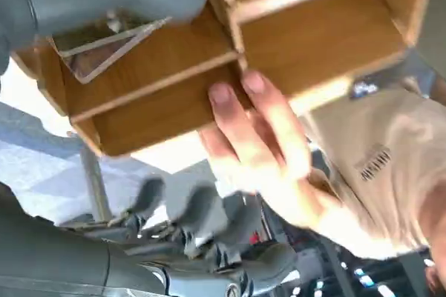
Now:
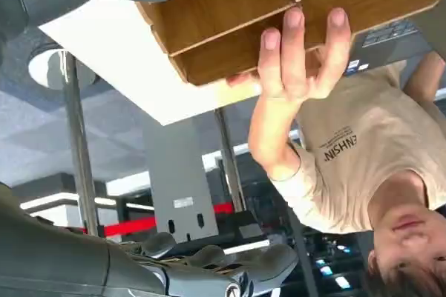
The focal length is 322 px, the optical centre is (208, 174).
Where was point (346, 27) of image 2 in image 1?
moved
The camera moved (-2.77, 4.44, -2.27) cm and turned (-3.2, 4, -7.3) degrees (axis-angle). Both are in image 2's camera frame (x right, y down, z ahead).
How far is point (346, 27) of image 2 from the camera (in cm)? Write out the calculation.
In image 1: it moved, so can't triangulate
Depth ~ 23.5 cm
